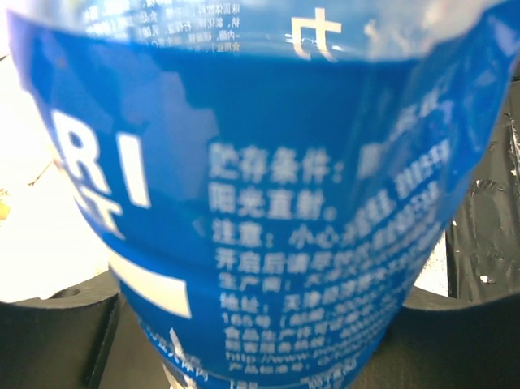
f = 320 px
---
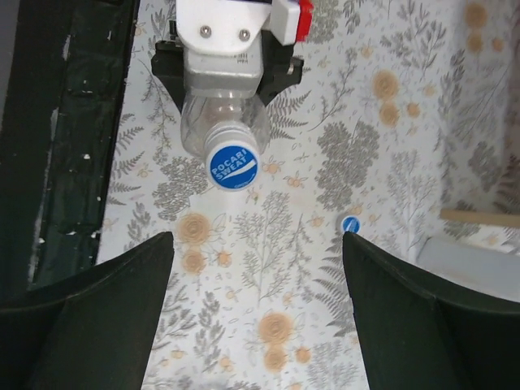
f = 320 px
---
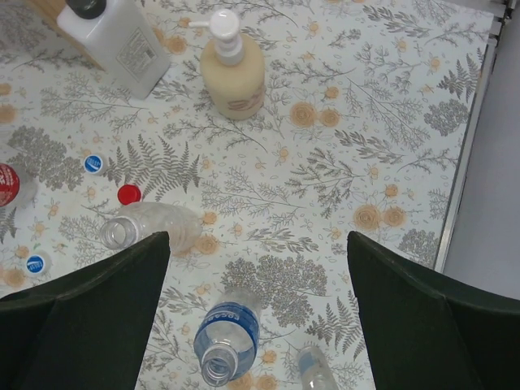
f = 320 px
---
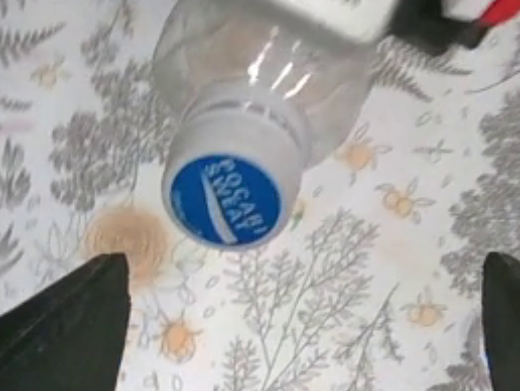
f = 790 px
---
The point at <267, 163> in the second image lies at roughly 0.418 m from the camera.
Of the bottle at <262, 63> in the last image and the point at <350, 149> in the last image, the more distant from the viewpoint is the point at <350, 149> in the last image.
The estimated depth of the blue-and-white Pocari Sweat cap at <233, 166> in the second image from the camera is 0.162 m.
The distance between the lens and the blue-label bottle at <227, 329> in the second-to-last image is 0.300 m.
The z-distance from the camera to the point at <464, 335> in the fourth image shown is 0.430 m.
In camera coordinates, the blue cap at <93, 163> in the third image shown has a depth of 0.465 m.
